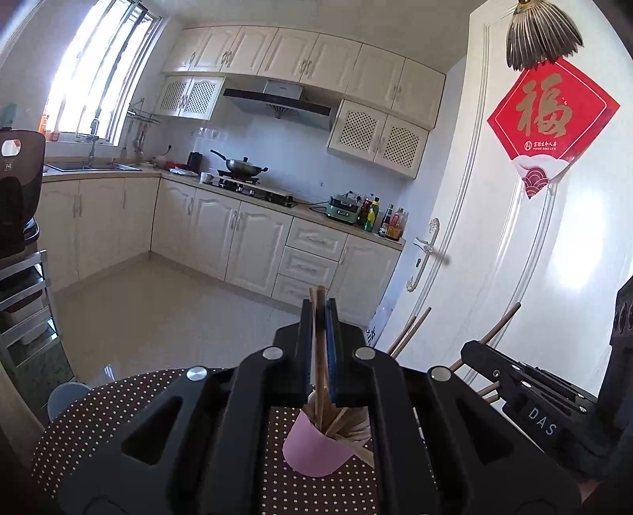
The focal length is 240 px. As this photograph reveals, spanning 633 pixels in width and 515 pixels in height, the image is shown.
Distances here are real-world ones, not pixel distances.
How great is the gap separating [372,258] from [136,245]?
1.843m

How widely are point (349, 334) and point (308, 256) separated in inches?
64.80

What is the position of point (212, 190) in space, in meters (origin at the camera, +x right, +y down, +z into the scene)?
(-0.780, -0.405, 1.656)

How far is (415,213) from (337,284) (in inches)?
29.96

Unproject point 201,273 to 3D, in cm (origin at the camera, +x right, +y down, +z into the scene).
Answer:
(-94.1, 23.0, 181.9)

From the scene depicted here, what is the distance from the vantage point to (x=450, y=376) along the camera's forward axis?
0.201ft

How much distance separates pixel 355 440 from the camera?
0.172 metres

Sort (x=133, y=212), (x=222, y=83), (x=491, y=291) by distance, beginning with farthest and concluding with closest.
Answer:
(x=222, y=83) > (x=133, y=212) > (x=491, y=291)

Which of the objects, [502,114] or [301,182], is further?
[301,182]

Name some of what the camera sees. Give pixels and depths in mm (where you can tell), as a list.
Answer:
- desk (118, 404)
- pink cup (317, 452): 177 mm
- wooden chopstick (320, 337)

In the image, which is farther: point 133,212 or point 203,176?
point 203,176

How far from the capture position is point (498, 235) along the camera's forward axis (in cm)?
43.1

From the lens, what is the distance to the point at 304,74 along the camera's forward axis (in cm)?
156.0

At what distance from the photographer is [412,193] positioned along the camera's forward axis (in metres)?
1.806

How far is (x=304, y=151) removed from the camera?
202.9cm

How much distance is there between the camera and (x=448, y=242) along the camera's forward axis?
62.4 cm

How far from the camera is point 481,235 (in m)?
0.489

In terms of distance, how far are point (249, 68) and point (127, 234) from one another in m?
1.617
